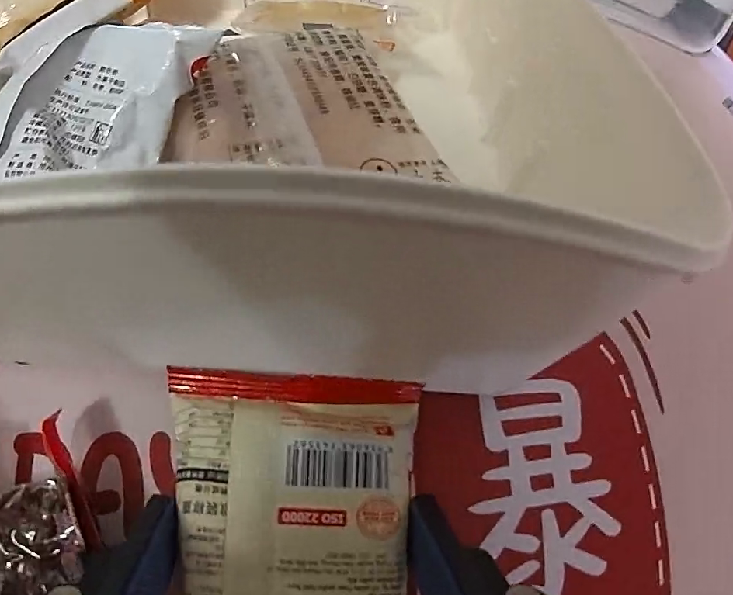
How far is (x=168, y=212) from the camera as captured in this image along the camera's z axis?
0.06 metres

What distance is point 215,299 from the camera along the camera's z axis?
0.09 m

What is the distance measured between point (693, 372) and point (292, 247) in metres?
0.17

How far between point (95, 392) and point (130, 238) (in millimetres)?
84

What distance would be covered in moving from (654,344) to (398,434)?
11.6 centimetres

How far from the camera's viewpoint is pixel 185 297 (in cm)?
8.4

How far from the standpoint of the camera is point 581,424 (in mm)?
141

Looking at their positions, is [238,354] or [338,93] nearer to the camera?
[238,354]

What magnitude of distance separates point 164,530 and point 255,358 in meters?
0.05

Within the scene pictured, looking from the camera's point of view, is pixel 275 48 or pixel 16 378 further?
pixel 275 48

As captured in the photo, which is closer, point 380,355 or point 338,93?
point 380,355

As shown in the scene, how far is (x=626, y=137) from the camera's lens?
103 mm

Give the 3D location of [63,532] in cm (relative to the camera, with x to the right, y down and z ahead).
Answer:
(-7.0, 5.3, 8.3)

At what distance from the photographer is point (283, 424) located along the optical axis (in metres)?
0.11

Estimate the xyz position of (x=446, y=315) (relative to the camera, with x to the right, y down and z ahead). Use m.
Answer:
(0.016, 0.003, 0.091)

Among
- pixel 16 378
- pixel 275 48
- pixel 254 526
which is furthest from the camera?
pixel 275 48

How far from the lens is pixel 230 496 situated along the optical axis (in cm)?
10.1

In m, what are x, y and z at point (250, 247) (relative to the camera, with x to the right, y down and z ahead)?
(-0.017, -0.008, 0.069)

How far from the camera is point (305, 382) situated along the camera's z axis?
12.2 centimetres

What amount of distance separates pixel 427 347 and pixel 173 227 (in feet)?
0.21

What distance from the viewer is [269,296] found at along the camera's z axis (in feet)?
0.28

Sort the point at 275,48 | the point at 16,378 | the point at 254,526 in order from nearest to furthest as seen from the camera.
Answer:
1. the point at 254,526
2. the point at 16,378
3. the point at 275,48

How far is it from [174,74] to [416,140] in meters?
0.07
